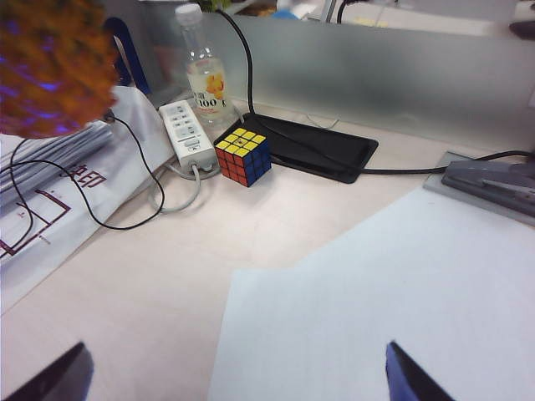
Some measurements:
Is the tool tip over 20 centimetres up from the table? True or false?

True.

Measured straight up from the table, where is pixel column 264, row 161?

2.3 centimetres.

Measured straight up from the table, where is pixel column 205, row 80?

9.7 centimetres.

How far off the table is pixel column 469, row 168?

3.8 centimetres.

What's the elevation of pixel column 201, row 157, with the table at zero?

3.4 centimetres.

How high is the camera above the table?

38.4 centimetres.

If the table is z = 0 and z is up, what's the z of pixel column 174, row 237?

0.0 centimetres.

